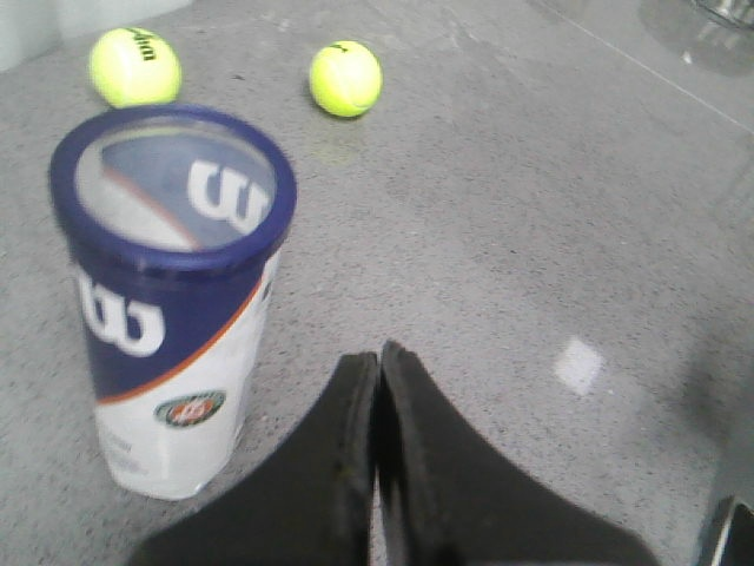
Please report the distance between the lens and the tennis can.
1) 0.181 metres
2) 0.017 metres
3) 0.038 metres
4) 0.082 metres
Answer: 1)
Could you tell me the width of the tennis can?
1) 0.065 metres
2) 0.031 metres
Answer: 1)
